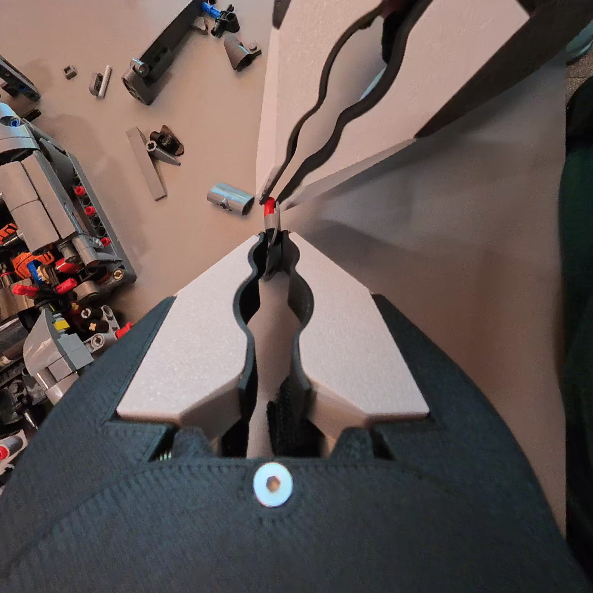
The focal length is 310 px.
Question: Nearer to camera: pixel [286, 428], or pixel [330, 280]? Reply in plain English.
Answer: Pixel [330, 280] is in front.

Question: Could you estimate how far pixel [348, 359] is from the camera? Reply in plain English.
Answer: The camera is 78 millimetres from pixel [348, 359].

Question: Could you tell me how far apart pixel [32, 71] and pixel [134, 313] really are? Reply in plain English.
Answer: Around 203 millimetres, point to point.

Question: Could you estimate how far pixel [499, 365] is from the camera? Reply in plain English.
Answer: Maybe 163 millimetres.

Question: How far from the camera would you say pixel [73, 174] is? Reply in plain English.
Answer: Roughly 181 millimetres from the viewpoint.

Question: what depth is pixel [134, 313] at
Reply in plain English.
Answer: Around 179 millimetres.

